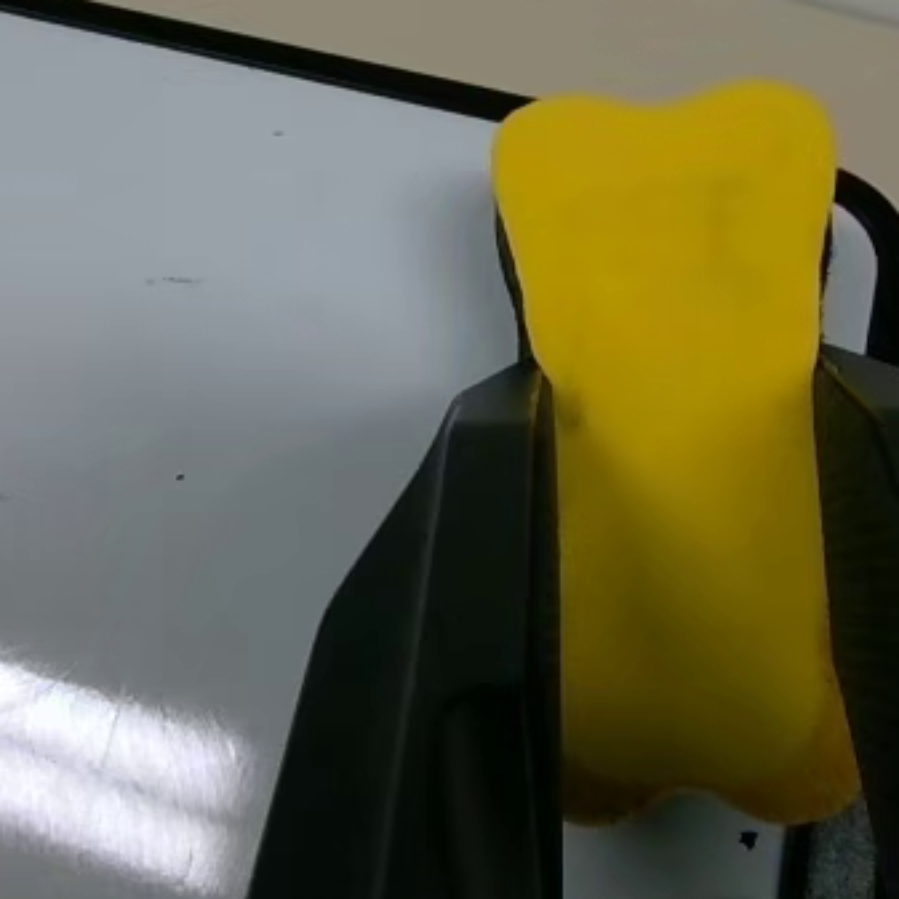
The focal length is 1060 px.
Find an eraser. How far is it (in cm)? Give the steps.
Position in the image: (684, 433)
Edge pixels: (662, 103), (692, 793)
Span in pixels = sqrt((692 - 662)^2 + (793 - 103)^2) = 691 px
True span ≈ 6.7 cm
Distance from the camera = focal length * true span / span in pixels = 1060 * 6.7 / 691 = 10.3 cm
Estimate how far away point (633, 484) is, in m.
0.094
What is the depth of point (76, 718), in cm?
10.5
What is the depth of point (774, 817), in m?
0.088
